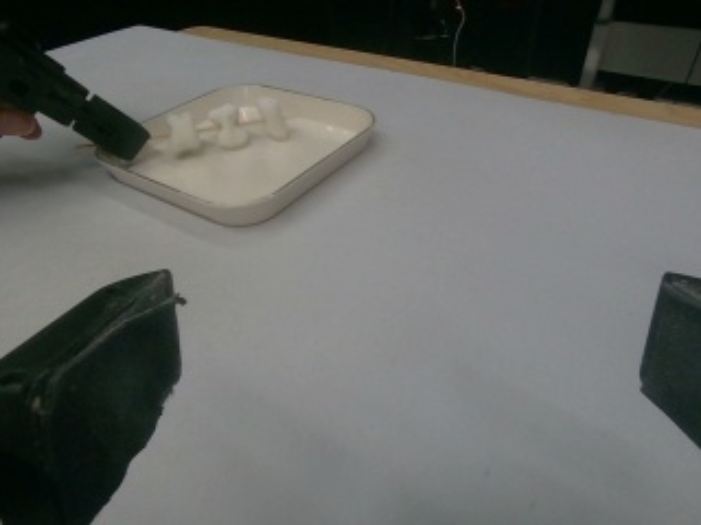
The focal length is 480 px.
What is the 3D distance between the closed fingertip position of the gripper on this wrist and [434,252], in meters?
0.14

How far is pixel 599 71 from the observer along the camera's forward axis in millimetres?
1526

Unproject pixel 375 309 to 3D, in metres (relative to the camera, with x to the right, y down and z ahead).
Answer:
(0.012, 0.022, 0.218)

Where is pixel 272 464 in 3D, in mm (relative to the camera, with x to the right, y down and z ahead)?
(-27, 70, 164)

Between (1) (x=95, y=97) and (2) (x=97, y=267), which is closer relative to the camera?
(2) (x=97, y=267)

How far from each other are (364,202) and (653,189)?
0.18 meters

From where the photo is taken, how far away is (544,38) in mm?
1560

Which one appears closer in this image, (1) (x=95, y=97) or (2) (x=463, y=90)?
(1) (x=95, y=97)

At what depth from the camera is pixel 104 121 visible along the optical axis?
299mm

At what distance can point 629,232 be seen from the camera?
0.825 ft

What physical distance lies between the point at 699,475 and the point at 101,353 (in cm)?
18.3

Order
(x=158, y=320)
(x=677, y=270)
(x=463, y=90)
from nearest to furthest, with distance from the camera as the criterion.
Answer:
(x=158, y=320) → (x=677, y=270) → (x=463, y=90)

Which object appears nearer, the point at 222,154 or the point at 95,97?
the point at 95,97

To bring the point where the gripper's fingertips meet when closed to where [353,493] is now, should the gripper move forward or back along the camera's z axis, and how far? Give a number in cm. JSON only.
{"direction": "forward", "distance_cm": 4.3}

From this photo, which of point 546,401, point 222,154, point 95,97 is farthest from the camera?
point 222,154

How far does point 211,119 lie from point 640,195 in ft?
0.99

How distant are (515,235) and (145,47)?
0.50 meters

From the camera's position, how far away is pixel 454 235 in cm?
25.8

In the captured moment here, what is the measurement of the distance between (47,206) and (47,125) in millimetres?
137

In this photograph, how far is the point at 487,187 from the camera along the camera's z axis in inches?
11.54

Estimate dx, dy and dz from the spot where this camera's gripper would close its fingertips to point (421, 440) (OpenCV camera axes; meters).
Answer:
(0.014, 0.055, 0.056)

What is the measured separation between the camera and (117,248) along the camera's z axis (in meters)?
0.26

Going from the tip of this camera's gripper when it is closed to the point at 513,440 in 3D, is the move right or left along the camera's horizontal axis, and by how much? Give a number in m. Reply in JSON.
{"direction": "right", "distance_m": 0.047}

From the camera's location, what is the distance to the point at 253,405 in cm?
18.2

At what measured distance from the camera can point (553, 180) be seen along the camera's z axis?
0.30m

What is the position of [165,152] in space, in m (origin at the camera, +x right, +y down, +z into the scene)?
(-0.133, -0.080, 0.345)

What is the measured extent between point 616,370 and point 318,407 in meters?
0.12
